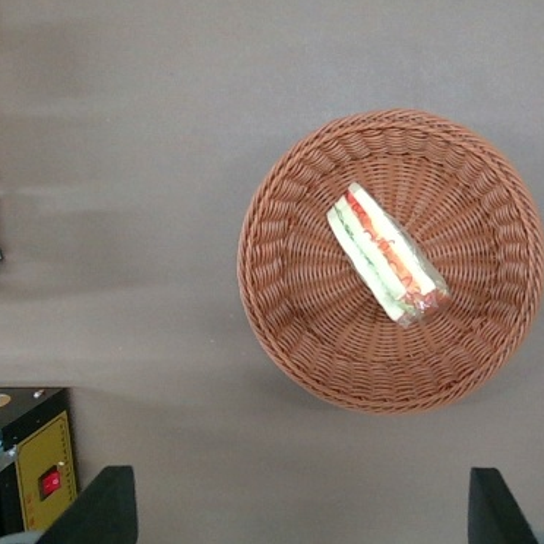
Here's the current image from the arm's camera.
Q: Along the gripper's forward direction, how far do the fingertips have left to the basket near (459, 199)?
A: about 42.1 centimeters
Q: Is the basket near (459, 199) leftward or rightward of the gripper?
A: right
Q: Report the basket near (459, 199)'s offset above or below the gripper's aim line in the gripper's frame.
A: up: 7.8 centimeters
